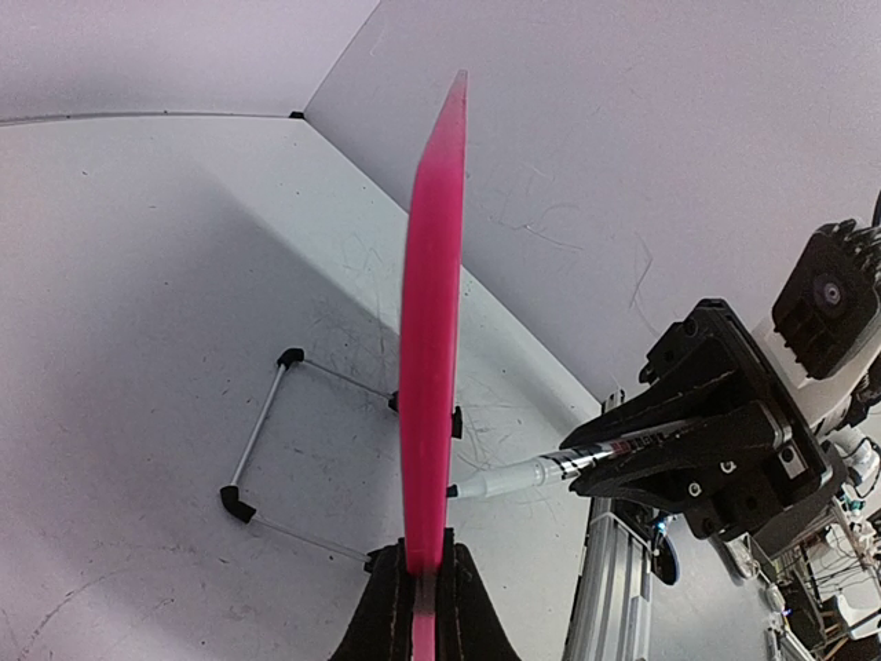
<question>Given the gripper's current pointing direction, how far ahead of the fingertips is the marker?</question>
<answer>The marker is 4.7 cm ahead.</answer>
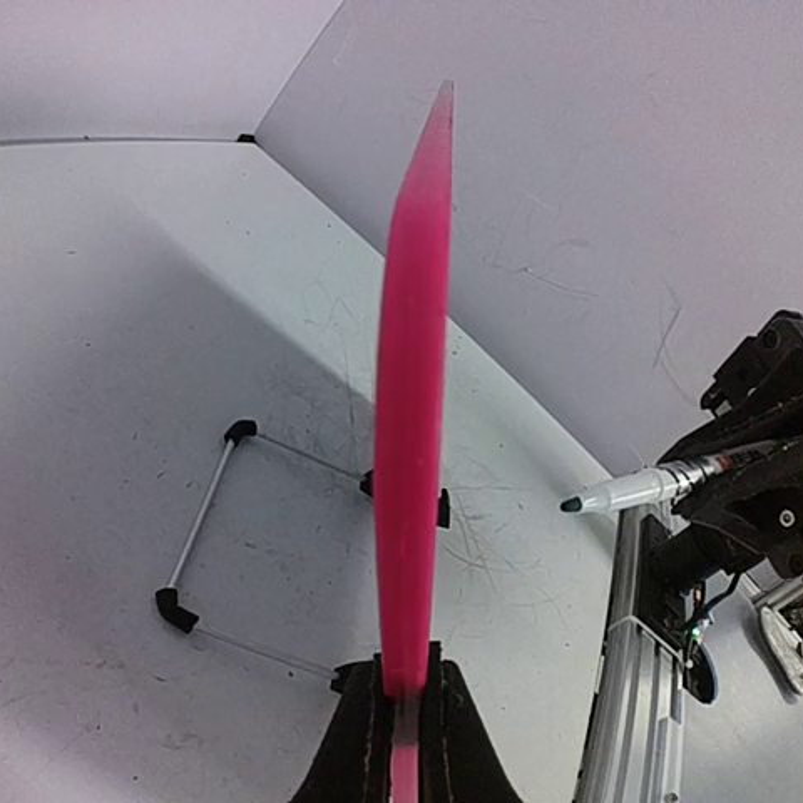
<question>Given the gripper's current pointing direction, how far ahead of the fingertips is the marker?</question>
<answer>The marker is 6.1 cm ahead.</answer>
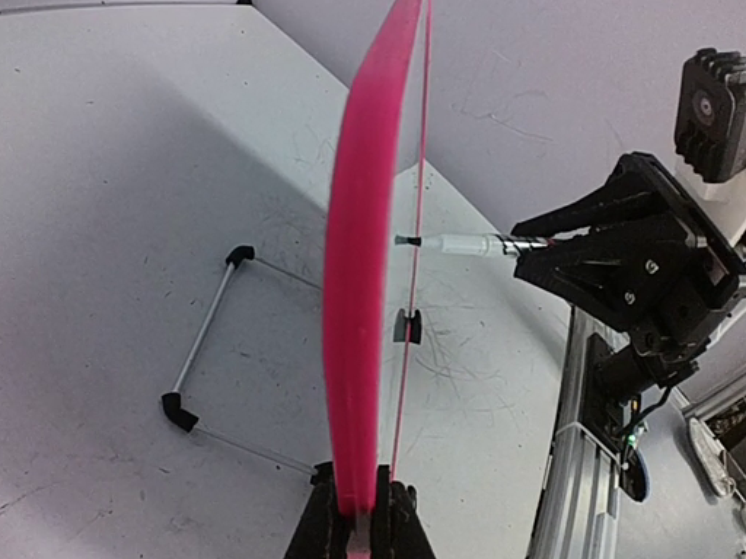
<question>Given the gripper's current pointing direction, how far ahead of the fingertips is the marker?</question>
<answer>The marker is 12.4 cm ahead.</answer>
